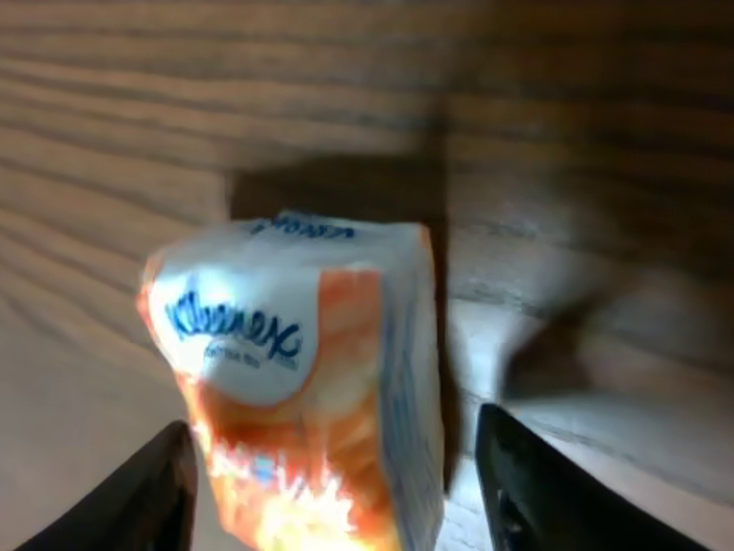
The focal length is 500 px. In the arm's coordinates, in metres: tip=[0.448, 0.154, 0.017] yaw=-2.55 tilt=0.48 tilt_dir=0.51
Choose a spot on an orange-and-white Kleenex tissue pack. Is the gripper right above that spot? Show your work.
Orange-and-white Kleenex tissue pack: at (297, 384)
Where the gripper would land: (320, 455)
Error right in the image ≈ 0.000 m
Error up in the image ≈ 0.021 m
Image right, in the arm's axes = (cos(yaw), sin(yaw)) = (cos(-2.55), sin(-2.55)) = (-0.830, -0.558)
Image up, in the arm's axes = (-sin(yaw), cos(yaw)) = (0.558, -0.830)
Move = error right * image right + error up * image up = 0.000 * (-0.830, -0.558) + 0.021 * (0.558, -0.830) = (0.012, -0.017) m
New position = tip + move = (0.448, 0.154) + (0.012, -0.017) = (0.460, 0.137) m
Length of the move = sqrt(0.012^2 + (-0.017)^2) = 0.021 m
Lined up (within 0.02 m)? 0.021 >= 0.02, so no
